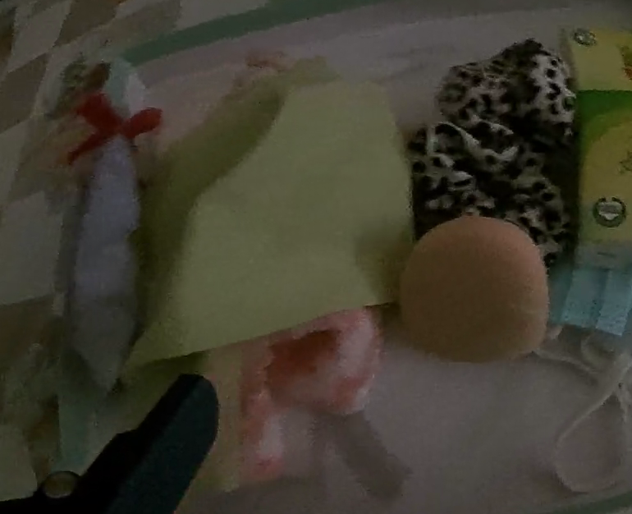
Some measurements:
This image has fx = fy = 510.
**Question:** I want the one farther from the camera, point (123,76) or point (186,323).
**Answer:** Point (123,76).

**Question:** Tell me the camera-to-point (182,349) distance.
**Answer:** 15.0 centimetres.

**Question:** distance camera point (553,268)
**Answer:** 16.7 centimetres.

